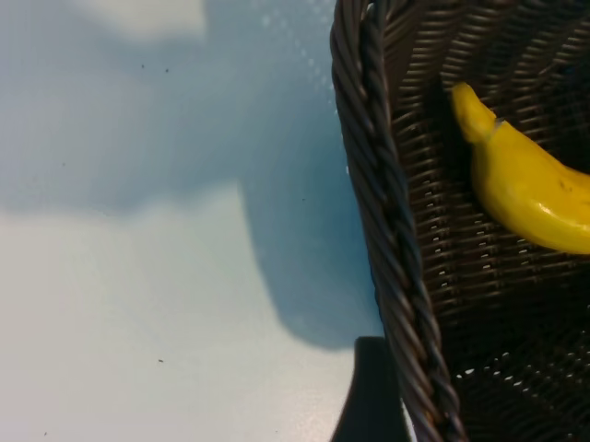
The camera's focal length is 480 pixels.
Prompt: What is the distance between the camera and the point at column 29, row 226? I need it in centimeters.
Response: It's 13.4 centimeters away.

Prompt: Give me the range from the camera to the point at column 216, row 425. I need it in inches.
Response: Estimated at 6.0 inches.

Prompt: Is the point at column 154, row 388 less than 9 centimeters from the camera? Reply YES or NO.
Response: NO

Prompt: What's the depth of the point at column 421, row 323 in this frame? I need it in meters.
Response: Around 0.116 meters.

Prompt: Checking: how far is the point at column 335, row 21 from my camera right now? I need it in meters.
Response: I'd say 0.114 meters.

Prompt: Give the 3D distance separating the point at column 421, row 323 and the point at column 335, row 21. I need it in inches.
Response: Roughly 3.0 inches in a straight line.

